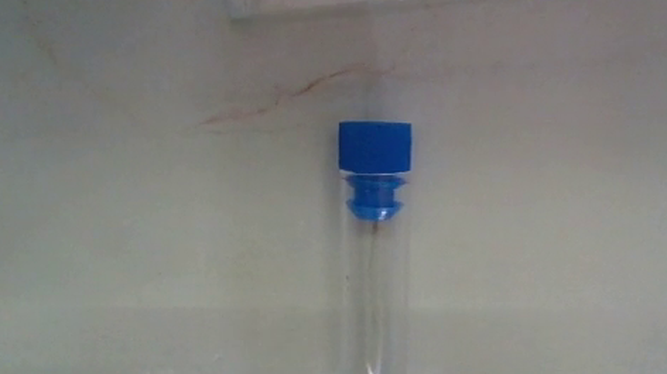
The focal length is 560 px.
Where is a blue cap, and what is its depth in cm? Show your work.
Pixel: (370, 146)
Opposite edges: (339, 148), (410, 148)
Size in pixels = 410 - 339 = 71 px
True size: about 1.5 cm
Depth = focal length * true size / size in pixels = 560 * 1.5 / 71 = 11.8 cm
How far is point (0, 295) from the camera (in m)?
0.129
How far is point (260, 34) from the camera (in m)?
0.120
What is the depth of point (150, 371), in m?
0.134
